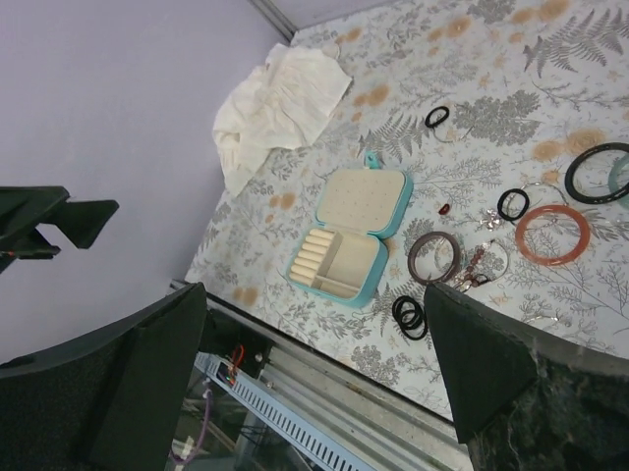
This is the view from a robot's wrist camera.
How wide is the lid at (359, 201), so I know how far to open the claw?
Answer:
0.11 metres
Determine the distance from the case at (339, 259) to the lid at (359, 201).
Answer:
0.10 metres
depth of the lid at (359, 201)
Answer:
0.62 metres
